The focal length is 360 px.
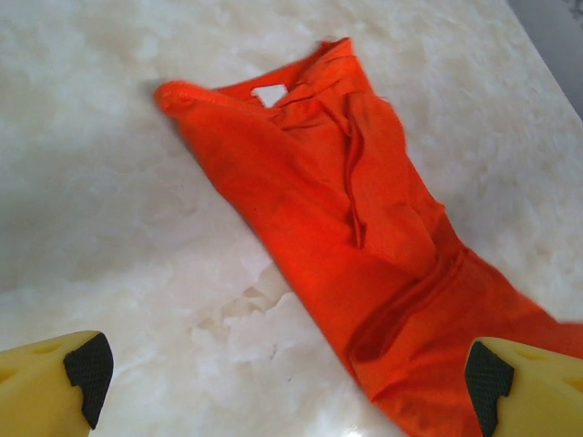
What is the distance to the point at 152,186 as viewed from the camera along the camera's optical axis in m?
0.24

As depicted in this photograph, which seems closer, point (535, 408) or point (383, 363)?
point (535, 408)

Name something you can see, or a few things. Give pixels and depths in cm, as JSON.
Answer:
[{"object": "small white neck label", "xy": [270, 95], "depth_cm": 30.2}]

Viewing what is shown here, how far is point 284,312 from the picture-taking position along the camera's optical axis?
0.25 metres

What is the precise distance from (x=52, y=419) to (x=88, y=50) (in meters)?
0.26

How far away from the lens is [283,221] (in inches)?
10.13

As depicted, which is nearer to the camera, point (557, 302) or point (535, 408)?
point (535, 408)

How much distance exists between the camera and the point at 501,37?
0.52m

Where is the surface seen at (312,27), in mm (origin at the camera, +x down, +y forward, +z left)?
(-196, 359, -28)

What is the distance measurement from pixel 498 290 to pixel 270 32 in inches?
12.06

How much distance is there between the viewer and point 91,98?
244 mm

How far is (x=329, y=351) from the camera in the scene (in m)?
0.26

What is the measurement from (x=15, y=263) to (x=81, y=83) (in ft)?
0.42

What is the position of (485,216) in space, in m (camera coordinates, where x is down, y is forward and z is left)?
(-0.006, 0.376, -0.211)

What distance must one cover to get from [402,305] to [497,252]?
16.4cm

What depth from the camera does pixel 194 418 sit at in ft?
0.68

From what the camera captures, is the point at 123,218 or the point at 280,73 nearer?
the point at 123,218

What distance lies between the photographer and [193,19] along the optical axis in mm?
301
